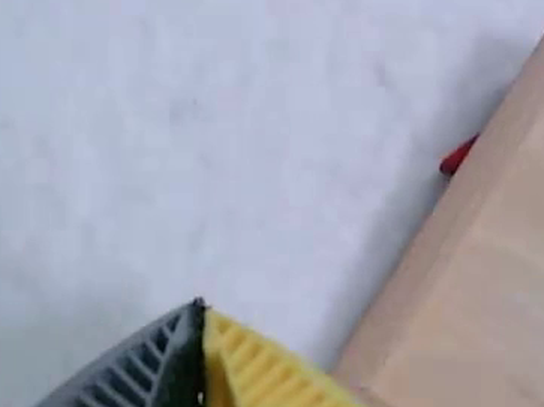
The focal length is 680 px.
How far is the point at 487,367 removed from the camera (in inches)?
6.39

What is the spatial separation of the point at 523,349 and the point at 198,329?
84 mm

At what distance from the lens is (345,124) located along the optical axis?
7.47 inches

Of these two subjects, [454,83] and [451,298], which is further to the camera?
[454,83]

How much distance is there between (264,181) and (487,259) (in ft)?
0.201

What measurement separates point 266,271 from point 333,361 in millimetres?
29

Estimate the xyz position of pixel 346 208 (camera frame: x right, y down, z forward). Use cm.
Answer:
(2.0, 0.1, 18.1)

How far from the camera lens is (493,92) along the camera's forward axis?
0.188 meters

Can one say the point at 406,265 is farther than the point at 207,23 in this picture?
No

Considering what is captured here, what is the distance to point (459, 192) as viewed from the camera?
0.173 metres

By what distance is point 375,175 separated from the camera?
183 millimetres

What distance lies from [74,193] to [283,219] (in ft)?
0.203

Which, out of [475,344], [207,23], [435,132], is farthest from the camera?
[207,23]

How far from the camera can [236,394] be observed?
10.4 cm

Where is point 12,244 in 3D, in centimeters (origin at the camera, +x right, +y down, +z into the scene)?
(-7.4, 1.2, 19.0)

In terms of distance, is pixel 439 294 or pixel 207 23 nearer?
pixel 439 294

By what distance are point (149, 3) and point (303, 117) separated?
0.214ft

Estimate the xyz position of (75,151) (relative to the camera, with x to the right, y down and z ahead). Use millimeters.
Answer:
(-58, -15, 198)

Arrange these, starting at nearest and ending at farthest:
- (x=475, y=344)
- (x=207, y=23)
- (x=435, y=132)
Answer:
1. (x=475, y=344)
2. (x=435, y=132)
3. (x=207, y=23)

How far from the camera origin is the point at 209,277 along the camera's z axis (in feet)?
0.588

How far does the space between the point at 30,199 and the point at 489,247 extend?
0.127m

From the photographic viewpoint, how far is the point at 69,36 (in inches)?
8.40

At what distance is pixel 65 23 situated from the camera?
216 millimetres
